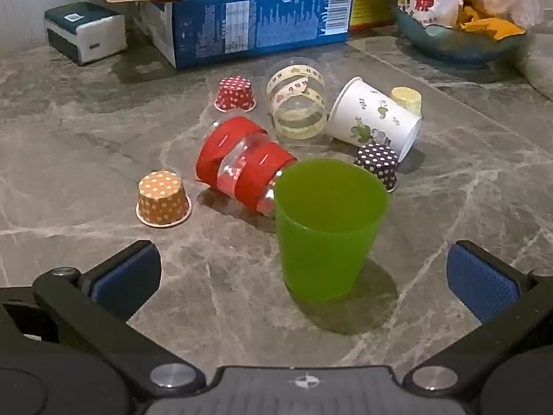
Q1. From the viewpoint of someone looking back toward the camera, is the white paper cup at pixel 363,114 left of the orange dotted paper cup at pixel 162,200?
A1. Yes

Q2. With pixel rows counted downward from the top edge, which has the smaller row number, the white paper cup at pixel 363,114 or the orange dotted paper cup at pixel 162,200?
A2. The white paper cup

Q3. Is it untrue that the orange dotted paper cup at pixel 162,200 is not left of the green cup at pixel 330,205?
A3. Yes

